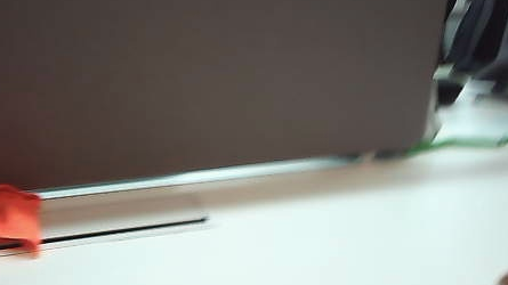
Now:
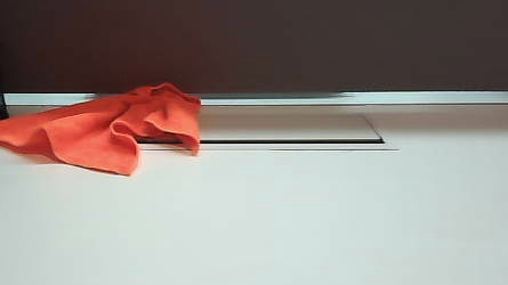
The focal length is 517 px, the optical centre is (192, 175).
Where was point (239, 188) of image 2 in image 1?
out of view
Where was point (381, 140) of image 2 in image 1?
[208, 218]
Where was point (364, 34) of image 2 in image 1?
[183, 124]
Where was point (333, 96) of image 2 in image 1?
[167, 177]
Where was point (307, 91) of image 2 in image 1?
[142, 177]
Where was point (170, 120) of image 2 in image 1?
[8, 224]
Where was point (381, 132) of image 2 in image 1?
[208, 210]
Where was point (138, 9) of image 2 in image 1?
out of view
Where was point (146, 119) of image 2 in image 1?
out of view
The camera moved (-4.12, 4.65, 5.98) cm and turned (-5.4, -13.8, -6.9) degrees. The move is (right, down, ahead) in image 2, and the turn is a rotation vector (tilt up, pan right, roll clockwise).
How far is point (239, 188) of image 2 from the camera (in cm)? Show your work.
Same point in image 1: out of view, so can't triangulate
Depth ≈ 50.9 cm
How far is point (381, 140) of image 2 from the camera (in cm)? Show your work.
Same point in image 1: (208, 218)
Lens distortion: small
Corrected for the turn = (208, 218) rotated by (5.4, 13.8, 6.9) degrees = (333, 179)
Parallax in x = 333 - 381 = -48 px
Pixels from centre = 333 - 192 = 141 px
Depth = (focal length * move right - pixels from centre * move ahead) / parallax = (517 * (-4.12) - 141 * 5.98) / (-48) = (-2130.04 - 843.18) / (-48) = -2973.22 / (-48) = 61.9 cm
